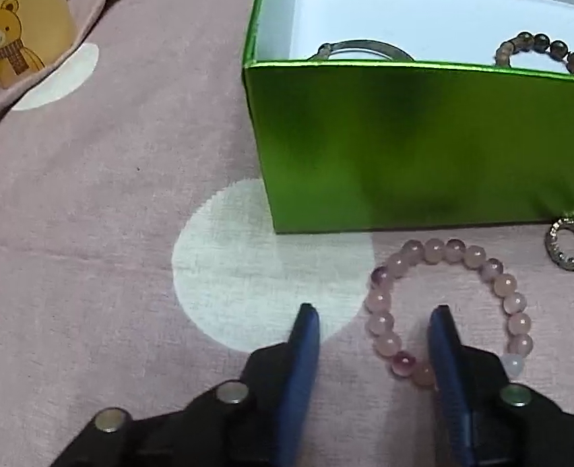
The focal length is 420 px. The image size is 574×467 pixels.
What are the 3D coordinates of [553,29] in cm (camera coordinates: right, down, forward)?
(17.2, -13.7, 20.9)

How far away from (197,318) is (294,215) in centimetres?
4.8

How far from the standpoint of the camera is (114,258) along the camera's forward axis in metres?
0.150

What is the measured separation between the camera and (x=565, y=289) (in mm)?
127

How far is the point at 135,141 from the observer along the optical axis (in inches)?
7.10

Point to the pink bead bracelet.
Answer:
(443, 252)

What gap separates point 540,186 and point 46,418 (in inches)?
7.56

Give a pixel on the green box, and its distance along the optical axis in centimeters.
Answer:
[507,142], 10.2 centimeters

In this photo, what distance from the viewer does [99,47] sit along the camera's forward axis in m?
0.227

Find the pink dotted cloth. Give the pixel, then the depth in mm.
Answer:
(69, 255), 152 mm

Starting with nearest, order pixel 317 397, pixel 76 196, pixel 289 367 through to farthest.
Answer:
1. pixel 289 367
2. pixel 317 397
3. pixel 76 196

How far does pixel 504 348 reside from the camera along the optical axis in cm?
12.0

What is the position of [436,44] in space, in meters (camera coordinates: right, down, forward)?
(0.078, -0.104, 0.199)

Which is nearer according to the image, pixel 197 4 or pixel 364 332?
pixel 364 332

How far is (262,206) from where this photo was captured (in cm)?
15.6

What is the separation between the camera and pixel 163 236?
0.153m

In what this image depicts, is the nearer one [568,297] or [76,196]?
[568,297]

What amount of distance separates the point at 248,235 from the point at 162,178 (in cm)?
4.9

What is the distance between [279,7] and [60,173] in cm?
12.4

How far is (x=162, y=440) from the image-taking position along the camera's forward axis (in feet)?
0.249
